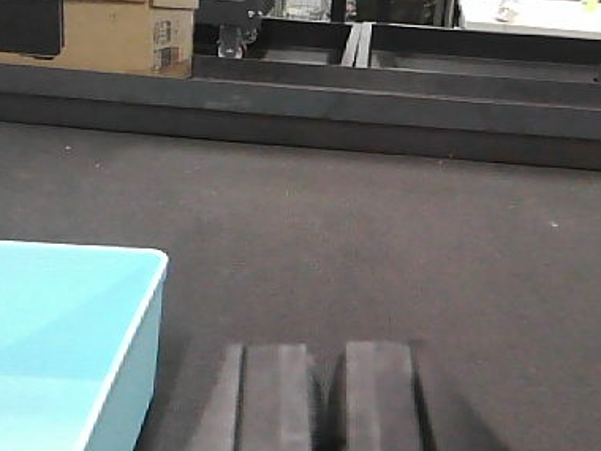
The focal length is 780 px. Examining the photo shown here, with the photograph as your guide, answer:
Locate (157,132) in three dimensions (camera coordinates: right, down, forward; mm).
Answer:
(-184, -120, 1000)

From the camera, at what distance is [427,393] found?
99 millimetres

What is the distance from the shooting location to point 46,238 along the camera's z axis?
0.735 metres

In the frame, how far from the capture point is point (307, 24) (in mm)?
1828

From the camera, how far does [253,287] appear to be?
2.201 ft

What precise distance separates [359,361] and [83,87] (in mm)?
940

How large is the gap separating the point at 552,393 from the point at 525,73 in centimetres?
131.4

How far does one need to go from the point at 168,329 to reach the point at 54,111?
0.503 meters

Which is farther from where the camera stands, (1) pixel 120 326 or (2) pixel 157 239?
(2) pixel 157 239

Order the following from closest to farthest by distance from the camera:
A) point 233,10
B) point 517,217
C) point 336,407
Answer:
point 336,407 < point 517,217 < point 233,10

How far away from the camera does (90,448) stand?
0.361m

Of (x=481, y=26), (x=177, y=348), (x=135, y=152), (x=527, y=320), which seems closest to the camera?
(x=177, y=348)

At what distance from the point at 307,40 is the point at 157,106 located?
3.102 feet

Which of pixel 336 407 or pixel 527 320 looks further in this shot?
pixel 527 320

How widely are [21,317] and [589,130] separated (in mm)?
697

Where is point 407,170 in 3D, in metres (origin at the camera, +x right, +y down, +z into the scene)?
(0.128, -0.066, 0.933)

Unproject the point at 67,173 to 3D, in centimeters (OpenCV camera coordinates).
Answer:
(-26.0, -5.8, 87.5)

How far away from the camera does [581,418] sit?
53.4cm

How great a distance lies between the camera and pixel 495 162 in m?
0.967

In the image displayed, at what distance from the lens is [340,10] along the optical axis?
2.001m

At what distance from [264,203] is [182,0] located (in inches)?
16.49

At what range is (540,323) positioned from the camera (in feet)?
2.097

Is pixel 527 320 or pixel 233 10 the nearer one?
pixel 527 320
